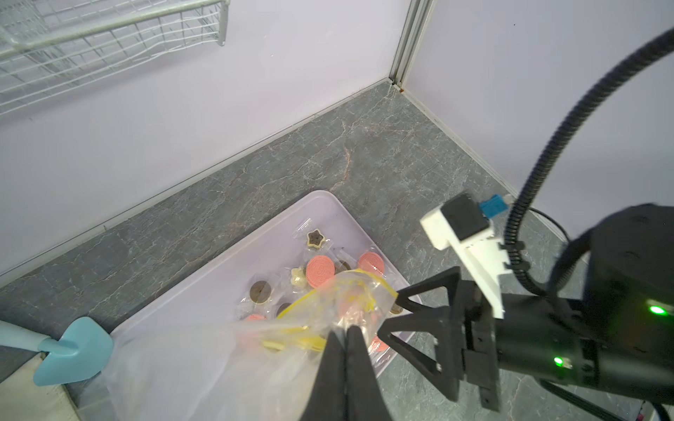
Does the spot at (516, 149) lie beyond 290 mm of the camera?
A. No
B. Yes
B.
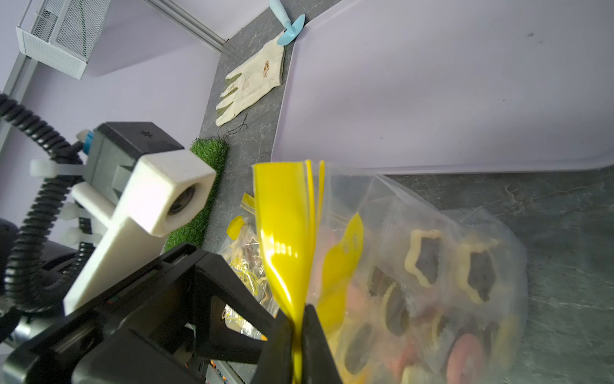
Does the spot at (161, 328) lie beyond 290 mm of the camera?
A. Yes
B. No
B.
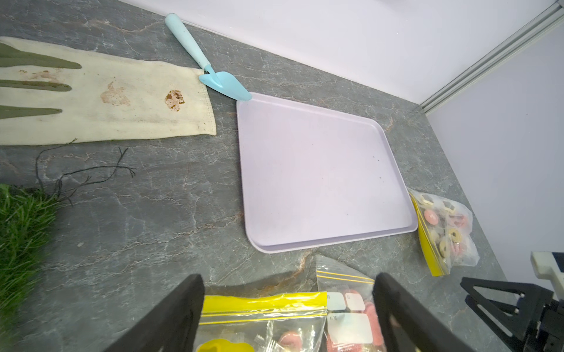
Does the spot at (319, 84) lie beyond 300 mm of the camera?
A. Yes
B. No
A.
